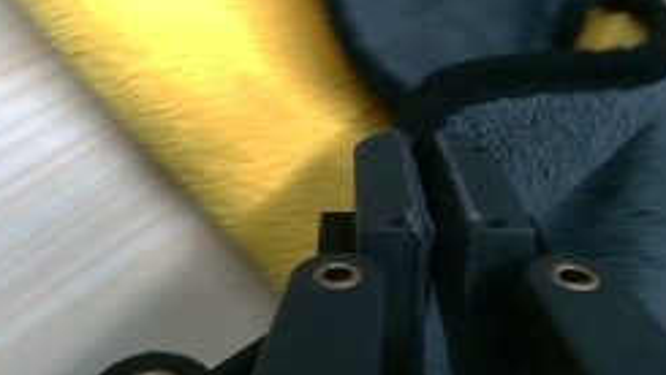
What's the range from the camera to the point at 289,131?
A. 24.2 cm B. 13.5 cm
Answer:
B
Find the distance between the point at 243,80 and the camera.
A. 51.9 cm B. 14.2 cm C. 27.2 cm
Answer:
B
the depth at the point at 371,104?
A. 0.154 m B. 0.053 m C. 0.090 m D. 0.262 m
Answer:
A
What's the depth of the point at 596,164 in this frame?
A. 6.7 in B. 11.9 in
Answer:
A
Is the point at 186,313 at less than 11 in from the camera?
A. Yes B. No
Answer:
A
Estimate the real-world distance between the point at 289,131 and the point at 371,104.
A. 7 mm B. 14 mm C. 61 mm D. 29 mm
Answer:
D
